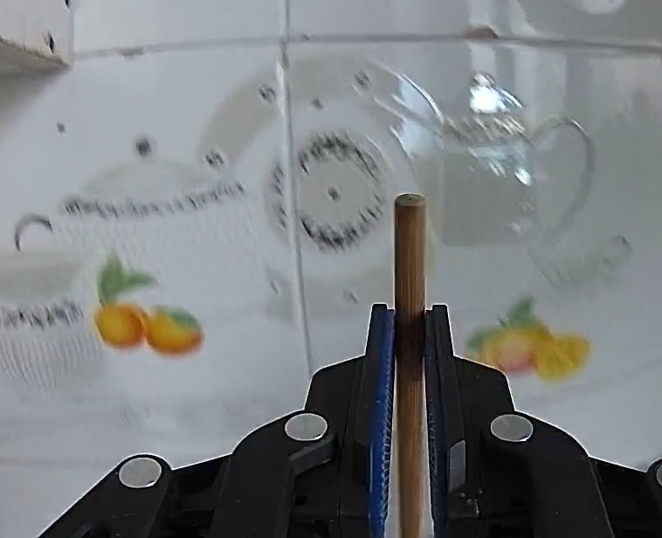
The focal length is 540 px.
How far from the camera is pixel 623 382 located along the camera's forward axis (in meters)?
0.373

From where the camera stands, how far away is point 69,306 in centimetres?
29.3

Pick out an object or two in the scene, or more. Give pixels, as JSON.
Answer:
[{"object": "light chopstick", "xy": [410, 320]}]

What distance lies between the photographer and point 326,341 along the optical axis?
322 mm

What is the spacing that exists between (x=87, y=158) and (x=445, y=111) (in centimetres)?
20.8

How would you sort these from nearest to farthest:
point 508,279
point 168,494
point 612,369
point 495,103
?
1. point 168,494
2. point 495,103
3. point 508,279
4. point 612,369

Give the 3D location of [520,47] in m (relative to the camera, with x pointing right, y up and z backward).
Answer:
(0.115, 0.135, -0.295)

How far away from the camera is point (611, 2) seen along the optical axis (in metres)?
0.296

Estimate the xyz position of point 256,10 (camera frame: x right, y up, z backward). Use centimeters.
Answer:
(-4.4, 13.9, -26.8)

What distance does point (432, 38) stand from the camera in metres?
0.286

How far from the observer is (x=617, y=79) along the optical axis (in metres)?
0.310

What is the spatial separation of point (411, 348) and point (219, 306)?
0.668ft

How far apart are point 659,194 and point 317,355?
267mm

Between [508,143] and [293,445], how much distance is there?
0.279 m

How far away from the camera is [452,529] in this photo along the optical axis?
0.067 m

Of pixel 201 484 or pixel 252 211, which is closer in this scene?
pixel 201 484

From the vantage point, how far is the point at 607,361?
36.4 centimetres

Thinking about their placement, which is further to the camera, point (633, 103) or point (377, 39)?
point (633, 103)
